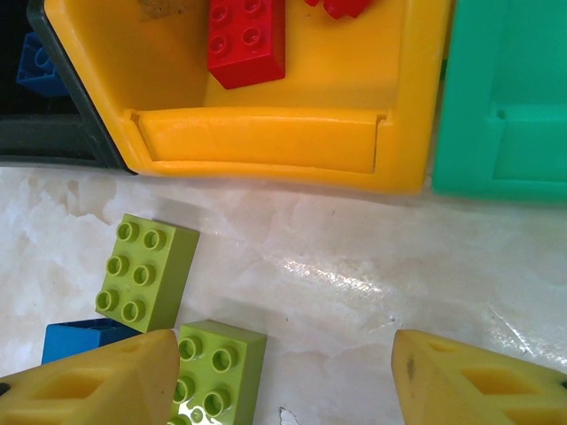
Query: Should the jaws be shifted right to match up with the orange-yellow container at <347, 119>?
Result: yes
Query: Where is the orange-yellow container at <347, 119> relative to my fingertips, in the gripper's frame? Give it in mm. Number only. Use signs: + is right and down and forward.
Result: (19, -52, 41)
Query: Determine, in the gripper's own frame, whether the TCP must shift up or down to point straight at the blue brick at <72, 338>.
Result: down
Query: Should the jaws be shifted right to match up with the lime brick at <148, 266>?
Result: no
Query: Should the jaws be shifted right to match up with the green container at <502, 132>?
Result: yes
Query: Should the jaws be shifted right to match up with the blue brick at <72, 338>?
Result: no
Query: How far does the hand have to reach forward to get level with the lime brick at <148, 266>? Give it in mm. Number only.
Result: 60
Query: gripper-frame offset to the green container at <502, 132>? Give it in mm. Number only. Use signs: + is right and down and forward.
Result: (57, -53, 22)
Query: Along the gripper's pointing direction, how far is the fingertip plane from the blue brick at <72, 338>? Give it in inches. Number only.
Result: 1.6
